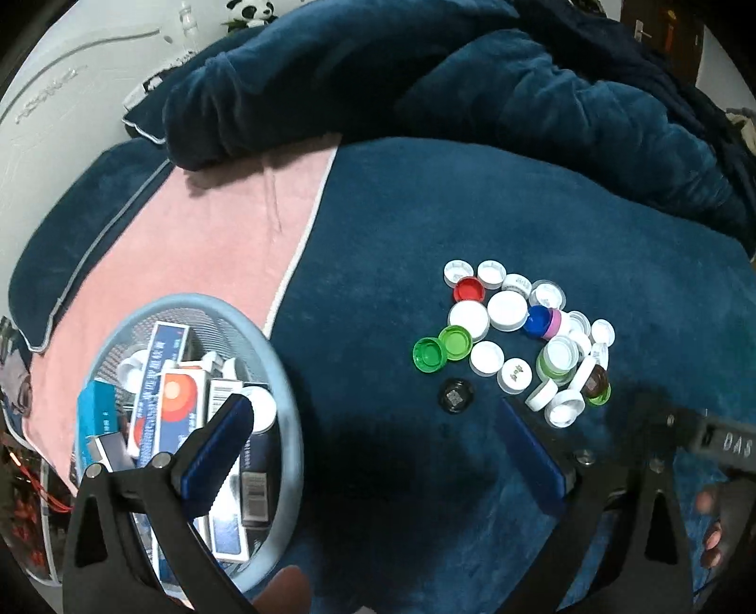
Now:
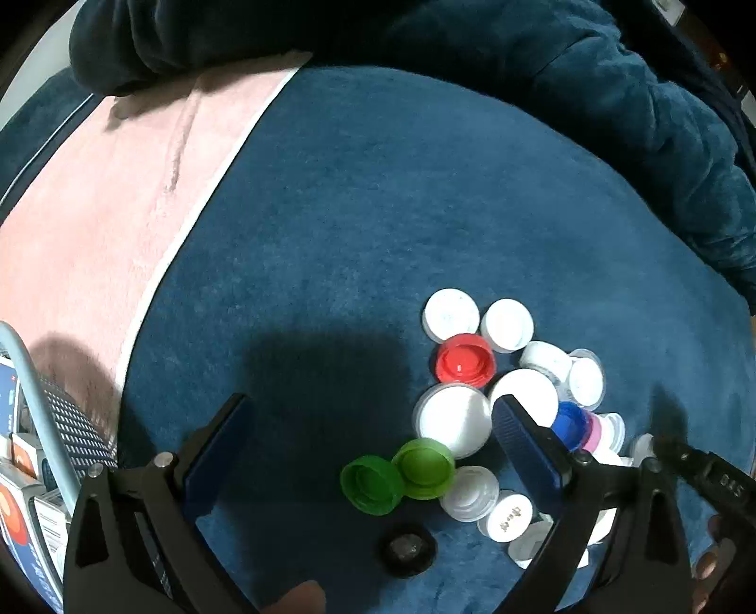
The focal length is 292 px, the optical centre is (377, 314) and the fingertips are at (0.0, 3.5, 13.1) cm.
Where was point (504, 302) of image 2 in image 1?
[488, 262]
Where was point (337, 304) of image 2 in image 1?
[398, 278]
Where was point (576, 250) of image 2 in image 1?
[537, 231]
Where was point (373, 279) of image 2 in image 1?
[415, 264]
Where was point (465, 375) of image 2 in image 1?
[470, 296]
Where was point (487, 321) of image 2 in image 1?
[479, 272]
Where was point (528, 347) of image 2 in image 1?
[506, 278]
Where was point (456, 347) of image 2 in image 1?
[463, 284]
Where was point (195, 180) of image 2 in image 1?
[295, 225]
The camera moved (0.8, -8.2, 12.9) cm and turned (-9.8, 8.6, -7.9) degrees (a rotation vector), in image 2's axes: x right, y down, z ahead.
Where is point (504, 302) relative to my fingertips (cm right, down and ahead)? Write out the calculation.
In image 1: (488, 262)
Lens distortion: small
With the camera's turn undone = (488, 262) rotated by (9.8, -8.6, 7.9) degrees = (453, 225)
Parallax in y = 225 - 302 = -77 px
Pixels from centre = 225 - 314 = -89 px
Depth = (focal length * move down - pixels from centre * move ahead) / parallax = (292 * (-8.2) - (-89) * 12.9) / (-77) = (-2394.4 - (-1148.1)) / (-77) = -1246.3 / (-77) = 16.2 cm
Right of the camera ~ 7.5 cm
Down from the camera ~ -0.7 cm
From the fingertips = (right, down, depth) - fingertips = (7.5, -0.7, 16.2) - (0.0, 3.5, 13.1) = (7.5, -4.2, 3.1) cm
Is that point where the fingertips would close? no
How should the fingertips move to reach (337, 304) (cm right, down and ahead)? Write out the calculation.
In image 1: (398, 278)
Lens distortion: small
With the camera's turn undone = (398, 278) rotated by (9.8, -8.6, 7.9) degrees = (363, 226)
Parallax in y = 226 - 304 = -78 px
Pixels from centre = 226 - 314 = -88 px
Depth = (focal length * move down - pixels from centre * move ahead) / parallax = (292 * (-8.2) - (-88) * 12.9) / (-78) = (-2394.4 - (-1135.2)) / (-78) = -1259.2 / (-78) = 16.1 cm
Right of the camera = (x - centre x) * depth / focal length = (337 - 377) * 16.1 / 292 = -2.2 cm
Down from the camera = (y - centre y) * depth / focal length = (304 - 314) * 16.1 / 292 = -0.6 cm
From the fingertips = (right, down, depth) - fingertips = (-2.2, -0.6, 16.1) - (0.0, 3.5, 13.1) = (-2.2, -4.1, 3.0) cm
Is that point where the fingertips would close? no
